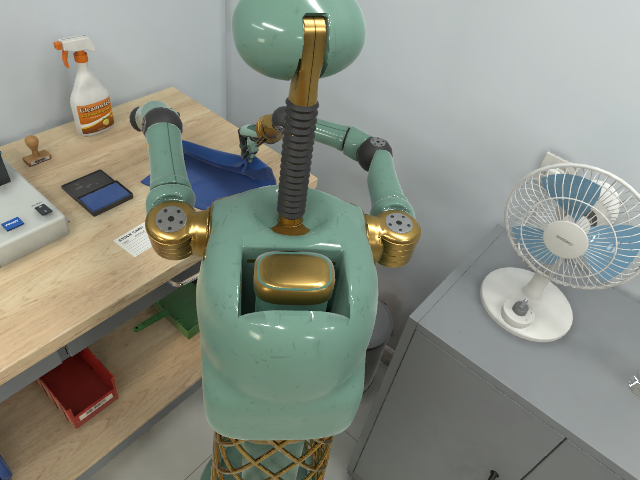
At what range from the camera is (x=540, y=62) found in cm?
111.0

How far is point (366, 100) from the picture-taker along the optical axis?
147.9 cm

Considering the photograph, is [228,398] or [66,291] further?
[66,291]

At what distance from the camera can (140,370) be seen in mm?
1628

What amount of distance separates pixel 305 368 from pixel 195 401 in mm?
1338

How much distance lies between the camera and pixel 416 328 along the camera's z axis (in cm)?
109.2

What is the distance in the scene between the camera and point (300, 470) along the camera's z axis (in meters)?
1.510

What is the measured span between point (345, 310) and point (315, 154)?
3.689ft

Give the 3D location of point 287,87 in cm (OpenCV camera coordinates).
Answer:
(-10.9, -51.2, 167.1)

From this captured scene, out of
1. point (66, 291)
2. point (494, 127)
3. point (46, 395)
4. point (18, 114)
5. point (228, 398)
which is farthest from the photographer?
point (46, 395)

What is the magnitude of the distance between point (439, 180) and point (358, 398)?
0.850 metres

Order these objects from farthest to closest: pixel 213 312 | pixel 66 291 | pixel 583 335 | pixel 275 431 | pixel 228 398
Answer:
pixel 583 335 > pixel 66 291 > pixel 275 431 > pixel 228 398 > pixel 213 312

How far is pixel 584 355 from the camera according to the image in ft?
3.517

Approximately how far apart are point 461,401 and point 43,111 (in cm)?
133.6

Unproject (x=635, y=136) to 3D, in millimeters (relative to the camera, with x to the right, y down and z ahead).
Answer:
(669, -219, 1056)

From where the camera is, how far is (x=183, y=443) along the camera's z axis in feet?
5.645

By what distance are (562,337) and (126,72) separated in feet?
4.630

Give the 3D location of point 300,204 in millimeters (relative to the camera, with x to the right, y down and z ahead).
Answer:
(-29, -54, 751)

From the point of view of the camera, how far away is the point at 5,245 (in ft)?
3.359

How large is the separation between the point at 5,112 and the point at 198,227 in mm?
892

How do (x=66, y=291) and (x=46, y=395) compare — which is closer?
(x=66, y=291)

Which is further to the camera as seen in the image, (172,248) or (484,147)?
(484,147)

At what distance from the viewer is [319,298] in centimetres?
66.0
